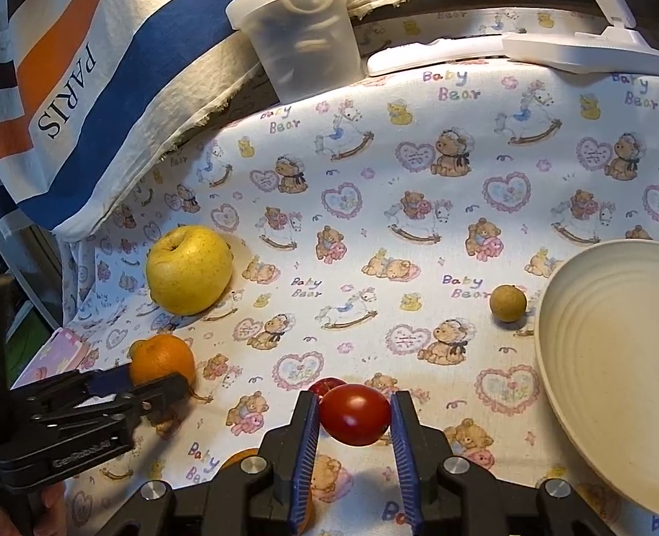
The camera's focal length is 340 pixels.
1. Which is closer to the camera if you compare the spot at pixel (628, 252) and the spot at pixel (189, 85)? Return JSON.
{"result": "spot at pixel (628, 252)"}
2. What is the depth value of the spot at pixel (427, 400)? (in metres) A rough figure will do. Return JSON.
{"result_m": 0.17}
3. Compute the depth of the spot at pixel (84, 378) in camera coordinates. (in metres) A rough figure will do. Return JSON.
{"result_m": 0.19}
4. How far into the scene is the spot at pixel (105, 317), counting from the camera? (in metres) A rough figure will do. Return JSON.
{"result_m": 0.46}
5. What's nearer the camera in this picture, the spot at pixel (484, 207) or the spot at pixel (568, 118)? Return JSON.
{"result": "spot at pixel (568, 118)"}
